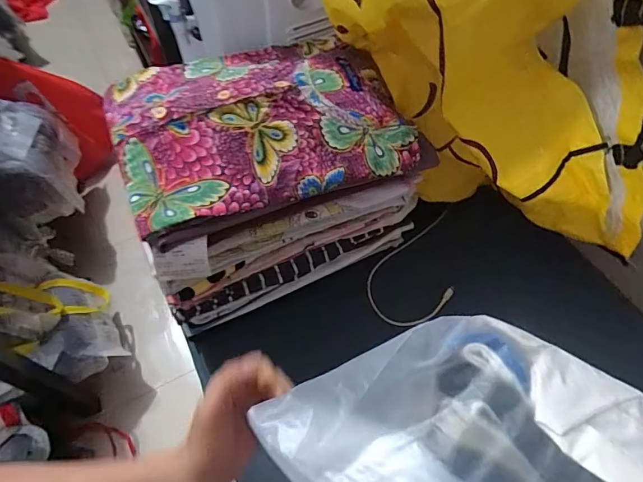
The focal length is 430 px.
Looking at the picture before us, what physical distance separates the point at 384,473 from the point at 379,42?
473 mm

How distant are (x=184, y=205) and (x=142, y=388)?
1131 mm

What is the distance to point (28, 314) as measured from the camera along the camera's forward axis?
3.640ft

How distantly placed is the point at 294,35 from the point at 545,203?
0.431 metres

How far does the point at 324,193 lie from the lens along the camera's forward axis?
1.598 ft

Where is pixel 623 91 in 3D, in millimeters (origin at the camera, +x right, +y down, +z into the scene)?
(349, -173, 497)

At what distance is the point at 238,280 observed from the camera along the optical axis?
0.547 meters

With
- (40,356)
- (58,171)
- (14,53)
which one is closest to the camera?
(40,356)

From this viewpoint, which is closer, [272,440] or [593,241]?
[272,440]

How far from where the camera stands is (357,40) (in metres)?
0.615

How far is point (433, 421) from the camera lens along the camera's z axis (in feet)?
0.823

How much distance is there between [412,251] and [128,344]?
1133 millimetres

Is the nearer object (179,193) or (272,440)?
(272,440)

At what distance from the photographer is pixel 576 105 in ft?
1.614

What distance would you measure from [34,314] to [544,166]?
1.221m

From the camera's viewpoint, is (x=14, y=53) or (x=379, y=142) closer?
(x=379, y=142)

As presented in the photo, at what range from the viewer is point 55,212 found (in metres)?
1.386

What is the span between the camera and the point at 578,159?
0.518 meters

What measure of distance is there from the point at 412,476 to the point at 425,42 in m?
0.446

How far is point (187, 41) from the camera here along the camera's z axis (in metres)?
0.707

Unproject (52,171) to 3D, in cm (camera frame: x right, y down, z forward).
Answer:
(-87.1, -22.6, 139.3)

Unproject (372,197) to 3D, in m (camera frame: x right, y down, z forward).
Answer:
(0.063, -0.053, 0.527)

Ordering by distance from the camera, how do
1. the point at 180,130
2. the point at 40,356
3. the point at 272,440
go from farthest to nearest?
the point at 40,356, the point at 180,130, the point at 272,440
